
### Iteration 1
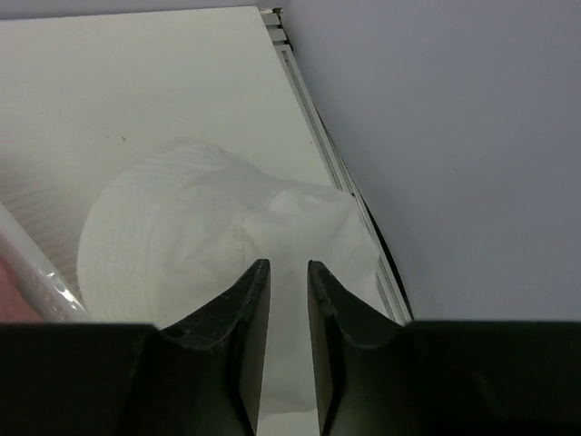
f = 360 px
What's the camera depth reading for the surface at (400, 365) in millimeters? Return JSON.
{"value_mm": 40}
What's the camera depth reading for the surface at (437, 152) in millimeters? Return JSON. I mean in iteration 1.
{"value_mm": 452}
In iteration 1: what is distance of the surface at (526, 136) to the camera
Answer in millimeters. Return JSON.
{"value_mm": 357}

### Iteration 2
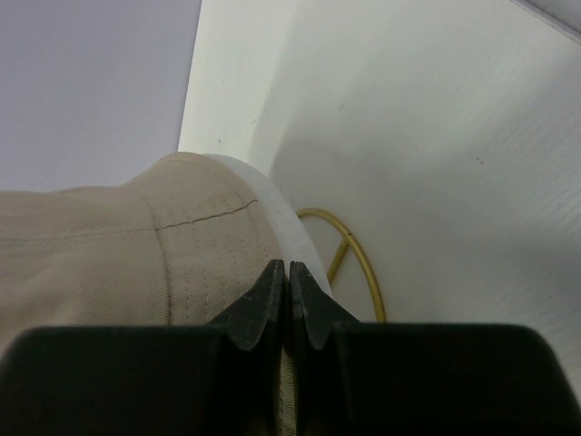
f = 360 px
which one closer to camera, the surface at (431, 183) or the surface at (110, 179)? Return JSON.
{"value": "surface at (431, 183)"}
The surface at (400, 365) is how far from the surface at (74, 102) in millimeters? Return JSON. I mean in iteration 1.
{"value_mm": 494}
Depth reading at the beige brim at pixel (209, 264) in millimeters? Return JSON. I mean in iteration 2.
{"value_mm": 155}
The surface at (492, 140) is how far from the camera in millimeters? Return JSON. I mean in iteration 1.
{"value_mm": 387}
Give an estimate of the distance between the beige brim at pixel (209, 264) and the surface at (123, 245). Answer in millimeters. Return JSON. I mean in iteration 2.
{"value_mm": 38}
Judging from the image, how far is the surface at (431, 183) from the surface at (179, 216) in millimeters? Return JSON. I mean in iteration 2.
{"value_mm": 120}
